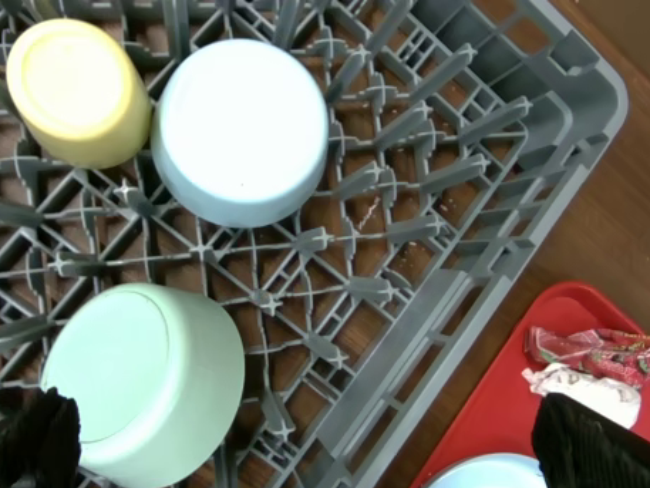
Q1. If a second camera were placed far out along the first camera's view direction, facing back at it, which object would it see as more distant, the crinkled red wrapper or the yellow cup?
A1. the yellow cup

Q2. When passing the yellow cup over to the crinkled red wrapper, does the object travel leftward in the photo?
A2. no

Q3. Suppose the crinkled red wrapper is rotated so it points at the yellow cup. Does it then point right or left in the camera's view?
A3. left

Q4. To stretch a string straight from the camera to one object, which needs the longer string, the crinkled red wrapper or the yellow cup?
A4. the crinkled red wrapper

